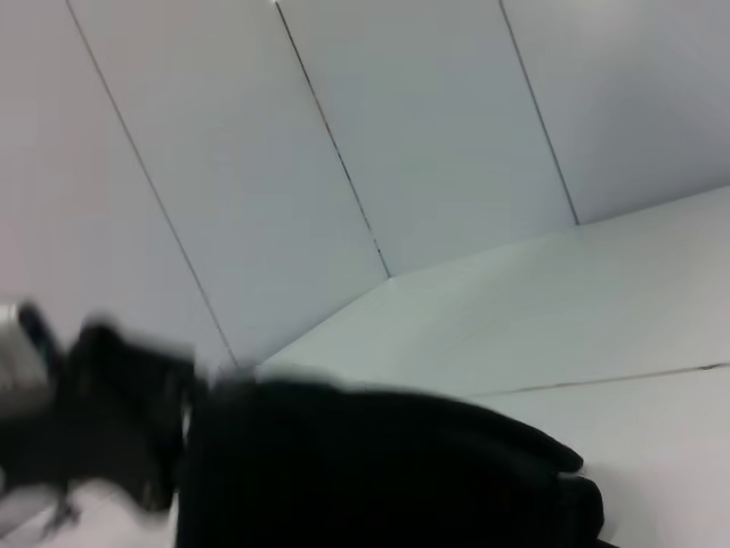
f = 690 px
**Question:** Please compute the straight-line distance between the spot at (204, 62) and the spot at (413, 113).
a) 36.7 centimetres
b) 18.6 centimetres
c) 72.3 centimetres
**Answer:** a)

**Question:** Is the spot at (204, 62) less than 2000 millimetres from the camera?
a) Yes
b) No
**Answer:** a)

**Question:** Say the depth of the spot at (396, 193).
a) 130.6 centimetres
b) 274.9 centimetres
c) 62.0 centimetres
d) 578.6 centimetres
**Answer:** a)

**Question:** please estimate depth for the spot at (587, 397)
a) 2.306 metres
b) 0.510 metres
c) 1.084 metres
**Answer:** b)

